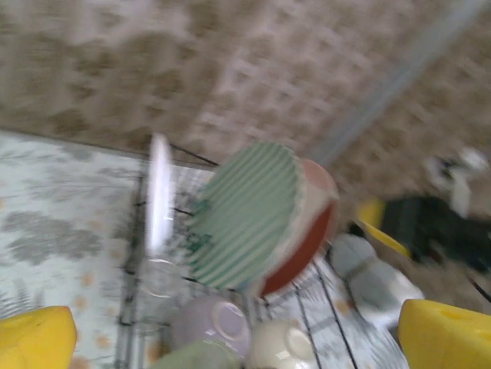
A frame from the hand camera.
hey, quick one: which side does the white plate @ (x=160, y=205) need to scoot toward to be centred horizontally in the picture?
=> right
what's the camera-frame offset from the white plate @ (x=160, y=205) to the green-striped plate @ (x=243, y=222) (left/right, up/down, forward/back)? Use cm. Count right and down and forward as positive.
=> (+10.7, +2.7, +8.6)
